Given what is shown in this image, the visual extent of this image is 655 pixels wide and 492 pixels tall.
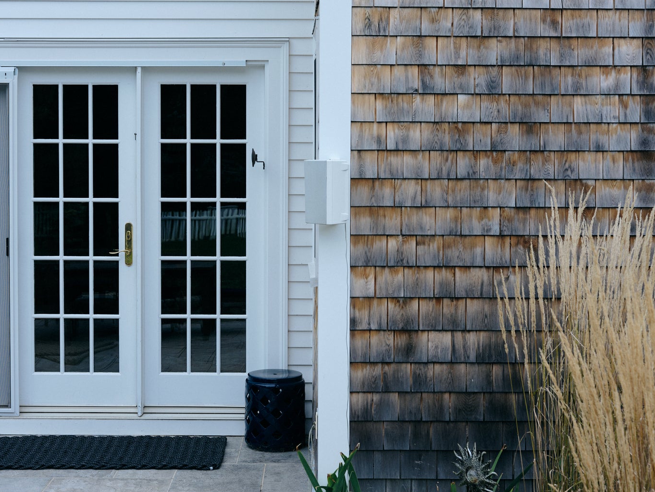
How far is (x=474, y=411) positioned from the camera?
326 centimetres

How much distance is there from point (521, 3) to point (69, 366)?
9.97 feet

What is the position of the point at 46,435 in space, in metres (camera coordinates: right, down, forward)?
(-1.52, 1.03, 4.29)

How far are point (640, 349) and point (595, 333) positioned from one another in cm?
18

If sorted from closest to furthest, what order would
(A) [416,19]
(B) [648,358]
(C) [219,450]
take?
(B) [648,358] < (A) [416,19] < (C) [219,450]

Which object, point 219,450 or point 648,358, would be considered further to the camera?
point 219,450

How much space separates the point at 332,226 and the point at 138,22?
1845mm

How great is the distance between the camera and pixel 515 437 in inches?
129

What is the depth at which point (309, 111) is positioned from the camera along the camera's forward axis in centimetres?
430

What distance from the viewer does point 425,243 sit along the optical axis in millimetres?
3218

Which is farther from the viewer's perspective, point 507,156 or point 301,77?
point 301,77

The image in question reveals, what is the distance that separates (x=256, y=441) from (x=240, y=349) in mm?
552

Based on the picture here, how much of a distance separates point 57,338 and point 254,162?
1.48 meters

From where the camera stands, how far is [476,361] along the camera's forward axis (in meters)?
3.26

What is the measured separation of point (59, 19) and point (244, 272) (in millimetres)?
1701

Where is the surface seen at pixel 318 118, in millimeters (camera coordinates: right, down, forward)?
(-38, -522, 3223)

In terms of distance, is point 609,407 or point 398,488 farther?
point 398,488

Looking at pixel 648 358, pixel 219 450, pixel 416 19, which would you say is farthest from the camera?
pixel 219 450

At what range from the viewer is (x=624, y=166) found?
3.22m

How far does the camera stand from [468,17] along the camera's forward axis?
3.17 meters

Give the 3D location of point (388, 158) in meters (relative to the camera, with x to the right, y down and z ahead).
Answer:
(0.24, -0.35, 3.19)

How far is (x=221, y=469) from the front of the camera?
12.5 feet

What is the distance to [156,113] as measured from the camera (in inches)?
170
